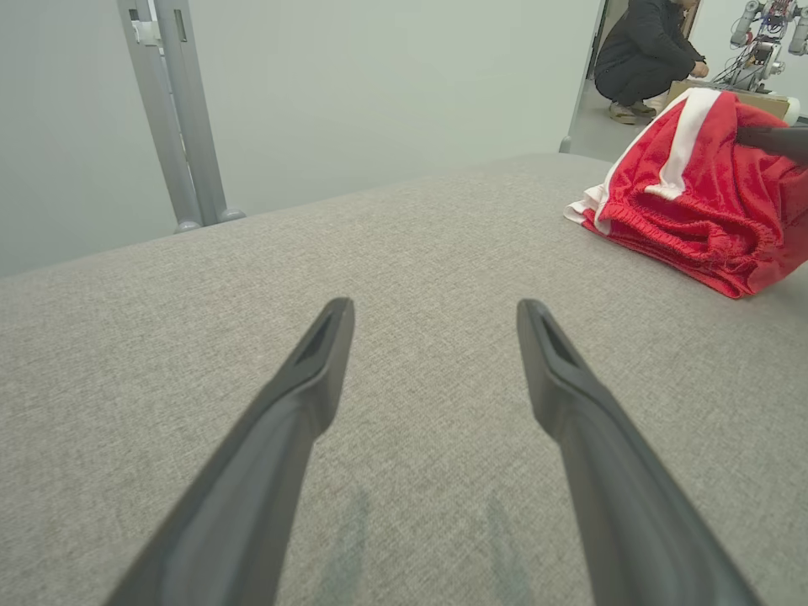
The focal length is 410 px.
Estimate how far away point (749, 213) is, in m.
0.281
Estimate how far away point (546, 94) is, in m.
1.052
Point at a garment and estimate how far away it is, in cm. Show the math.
Location: (708, 202)
Edges: (638, 134), (793, 269)
Size in pixels = sqrt((793 - 638)^2 + (269 - 134)^2) = 206 px
Actual size: about 14.9 cm
Depth = focal length * actual size / size in pixels = 410 * 14.9 / 206 = 29.7 cm
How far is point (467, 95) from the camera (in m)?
0.861
